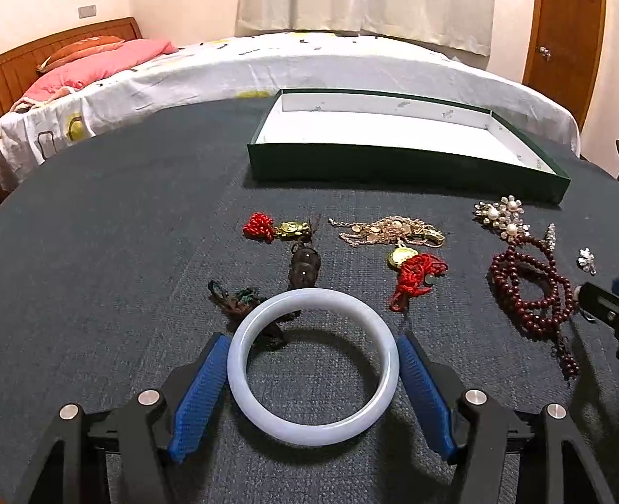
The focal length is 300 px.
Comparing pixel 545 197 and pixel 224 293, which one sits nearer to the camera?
pixel 224 293

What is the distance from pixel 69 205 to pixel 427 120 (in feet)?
1.56

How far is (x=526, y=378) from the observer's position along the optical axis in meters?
0.12

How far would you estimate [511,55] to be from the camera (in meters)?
1.42

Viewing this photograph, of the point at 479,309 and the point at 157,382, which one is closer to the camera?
the point at 157,382

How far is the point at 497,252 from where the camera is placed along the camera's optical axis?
7.37 inches

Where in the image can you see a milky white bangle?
(314, 435)

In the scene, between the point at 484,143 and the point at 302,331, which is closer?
the point at 302,331

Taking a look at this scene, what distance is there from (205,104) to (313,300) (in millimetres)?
527

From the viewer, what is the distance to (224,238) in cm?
19.8

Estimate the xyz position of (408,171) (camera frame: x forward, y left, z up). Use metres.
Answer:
(0.234, -0.083, 0.068)

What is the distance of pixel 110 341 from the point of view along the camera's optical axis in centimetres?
13.6

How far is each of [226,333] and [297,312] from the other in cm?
3.8

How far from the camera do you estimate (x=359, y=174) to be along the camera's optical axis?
0.24 meters

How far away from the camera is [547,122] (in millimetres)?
509

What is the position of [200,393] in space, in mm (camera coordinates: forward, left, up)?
(81, 34, -44)

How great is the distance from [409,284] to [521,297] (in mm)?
83

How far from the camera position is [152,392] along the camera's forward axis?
2.80 inches
